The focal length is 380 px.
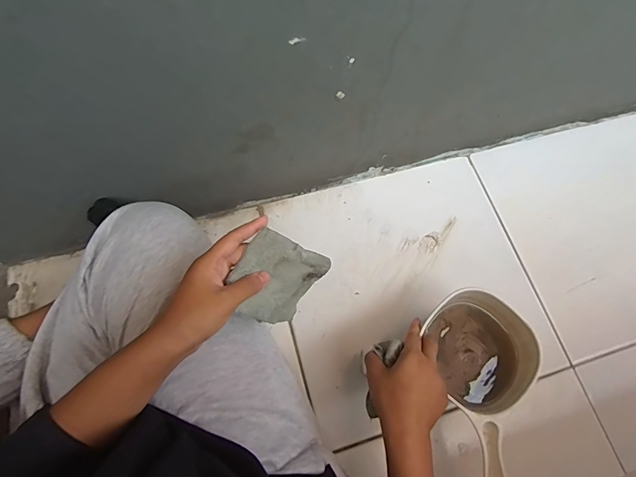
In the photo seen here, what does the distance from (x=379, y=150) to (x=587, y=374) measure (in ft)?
1.57

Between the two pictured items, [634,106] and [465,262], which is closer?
[465,262]

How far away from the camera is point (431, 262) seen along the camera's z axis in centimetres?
63.8

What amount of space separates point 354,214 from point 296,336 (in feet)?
0.74

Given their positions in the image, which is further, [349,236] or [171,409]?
[349,236]

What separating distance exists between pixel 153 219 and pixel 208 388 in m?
0.20

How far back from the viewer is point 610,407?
563mm

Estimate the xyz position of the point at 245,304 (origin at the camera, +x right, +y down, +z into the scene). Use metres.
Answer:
(-0.071, 0.065, 0.385)

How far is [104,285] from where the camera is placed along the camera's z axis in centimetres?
43.6

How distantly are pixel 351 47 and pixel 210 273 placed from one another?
28.1 cm

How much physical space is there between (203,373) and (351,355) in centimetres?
25.2

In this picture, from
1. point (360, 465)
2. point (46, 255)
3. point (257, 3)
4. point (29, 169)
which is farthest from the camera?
point (46, 255)

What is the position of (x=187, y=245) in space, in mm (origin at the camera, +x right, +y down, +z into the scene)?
(-149, 8, 449)

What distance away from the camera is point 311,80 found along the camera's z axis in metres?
0.44

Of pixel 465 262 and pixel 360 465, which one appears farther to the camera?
pixel 465 262

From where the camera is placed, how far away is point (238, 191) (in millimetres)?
630

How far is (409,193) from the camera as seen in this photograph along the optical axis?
680 mm

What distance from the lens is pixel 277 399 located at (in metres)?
0.43

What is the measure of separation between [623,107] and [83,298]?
0.98m

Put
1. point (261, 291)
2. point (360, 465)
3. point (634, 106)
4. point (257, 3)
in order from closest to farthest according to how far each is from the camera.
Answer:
point (257, 3)
point (261, 291)
point (360, 465)
point (634, 106)

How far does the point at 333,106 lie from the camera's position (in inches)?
19.37

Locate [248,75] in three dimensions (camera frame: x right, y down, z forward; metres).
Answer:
(-0.073, -0.173, 0.406)

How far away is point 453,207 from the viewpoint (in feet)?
2.20
